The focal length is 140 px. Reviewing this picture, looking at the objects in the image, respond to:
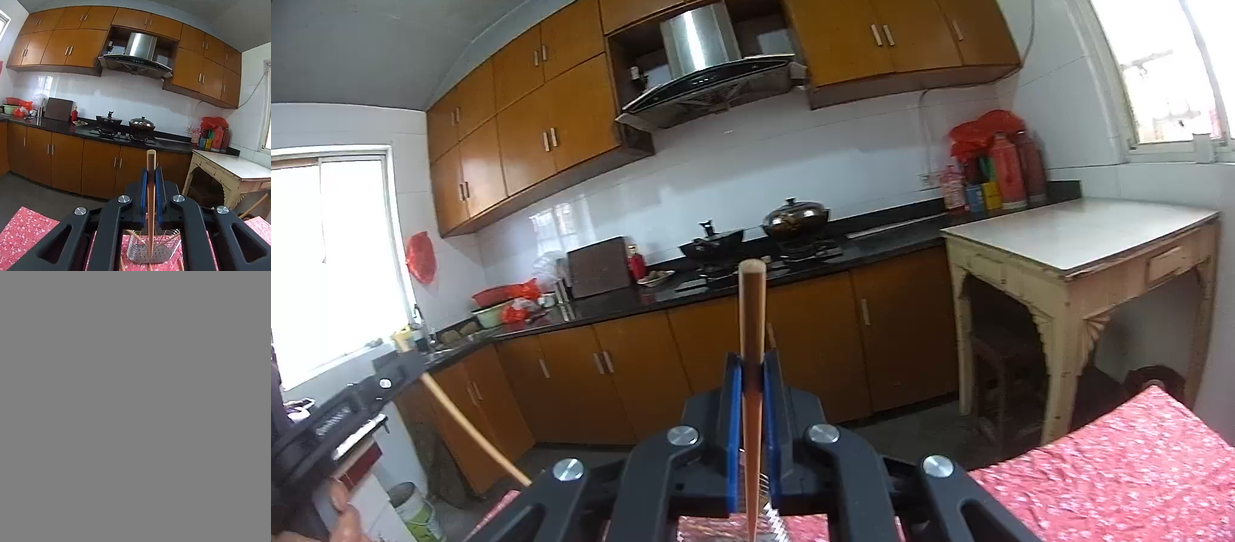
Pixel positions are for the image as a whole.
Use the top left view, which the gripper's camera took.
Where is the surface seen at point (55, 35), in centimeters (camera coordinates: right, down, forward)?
(-107.0, -126.1, 125.0)

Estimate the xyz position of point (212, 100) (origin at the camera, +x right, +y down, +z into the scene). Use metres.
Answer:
(1.030, -0.487, 1.669)

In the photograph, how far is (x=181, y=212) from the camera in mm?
66

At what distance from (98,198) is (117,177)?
39.3 centimetres

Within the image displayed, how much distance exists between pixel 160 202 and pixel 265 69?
2.073 meters

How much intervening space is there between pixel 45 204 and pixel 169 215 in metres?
1.513

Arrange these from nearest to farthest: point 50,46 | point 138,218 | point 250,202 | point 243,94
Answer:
point 138,218 → point 250,202 → point 50,46 → point 243,94

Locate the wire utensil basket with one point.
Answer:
[155, 254]

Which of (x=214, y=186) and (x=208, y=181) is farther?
(x=208, y=181)

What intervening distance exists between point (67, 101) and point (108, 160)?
1011 mm

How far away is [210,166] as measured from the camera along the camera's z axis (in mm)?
1023

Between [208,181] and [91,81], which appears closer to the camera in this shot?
[208,181]

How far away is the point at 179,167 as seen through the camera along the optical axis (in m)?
1.438

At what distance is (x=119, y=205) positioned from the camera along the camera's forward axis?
73mm

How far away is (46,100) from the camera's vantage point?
167.8 centimetres

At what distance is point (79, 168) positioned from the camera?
1.346 meters

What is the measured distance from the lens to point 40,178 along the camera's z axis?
132.6cm

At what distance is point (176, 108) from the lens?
189.8cm

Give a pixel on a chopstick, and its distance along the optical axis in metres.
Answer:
(151, 193), 0.109 metres
